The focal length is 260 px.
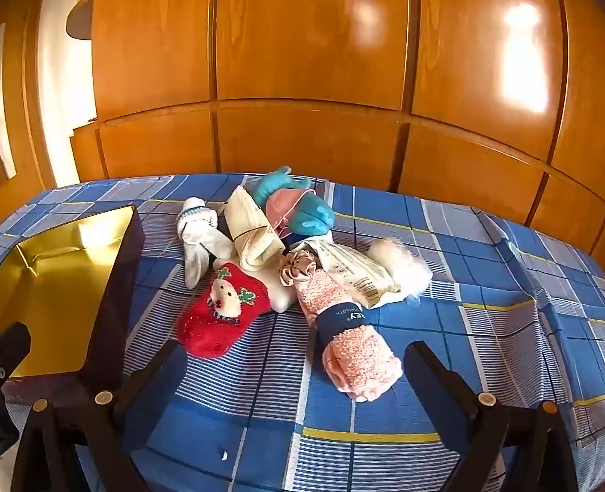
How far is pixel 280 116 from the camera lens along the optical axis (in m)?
0.468

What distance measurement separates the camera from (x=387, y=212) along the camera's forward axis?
418 millimetres

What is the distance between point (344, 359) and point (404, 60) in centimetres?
48.4

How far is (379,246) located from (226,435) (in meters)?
0.224

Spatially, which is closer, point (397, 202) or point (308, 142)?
point (397, 202)

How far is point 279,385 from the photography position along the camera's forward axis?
0.179 m

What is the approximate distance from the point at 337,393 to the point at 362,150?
0.439m

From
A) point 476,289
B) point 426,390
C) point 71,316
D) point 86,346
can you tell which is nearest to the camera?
point 426,390

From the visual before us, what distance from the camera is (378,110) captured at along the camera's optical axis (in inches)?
17.06

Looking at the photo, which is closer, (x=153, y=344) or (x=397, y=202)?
(x=153, y=344)

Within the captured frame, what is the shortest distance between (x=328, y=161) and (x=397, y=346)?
1.284ft

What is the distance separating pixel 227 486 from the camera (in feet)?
0.367

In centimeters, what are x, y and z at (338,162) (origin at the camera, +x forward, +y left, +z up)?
(50.6, -7.2, 16.7)

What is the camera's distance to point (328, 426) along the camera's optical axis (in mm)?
153

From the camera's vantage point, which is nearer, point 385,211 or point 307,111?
point 385,211

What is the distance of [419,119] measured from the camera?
0.427 metres

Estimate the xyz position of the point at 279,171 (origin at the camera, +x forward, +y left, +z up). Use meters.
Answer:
(0.348, 0.031, 0.101)

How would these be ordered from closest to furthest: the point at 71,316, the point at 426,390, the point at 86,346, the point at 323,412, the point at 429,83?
1. the point at 426,390
2. the point at 323,412
3. the point at 86,346
4. the point at 71,316
5. the point at 429,83

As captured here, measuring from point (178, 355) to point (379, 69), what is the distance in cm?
50.5

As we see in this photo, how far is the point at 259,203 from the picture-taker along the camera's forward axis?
0.329 meters

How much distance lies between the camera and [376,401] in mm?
170

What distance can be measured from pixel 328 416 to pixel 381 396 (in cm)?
4.6

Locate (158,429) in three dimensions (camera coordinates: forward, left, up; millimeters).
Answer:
(136, 104, -131)
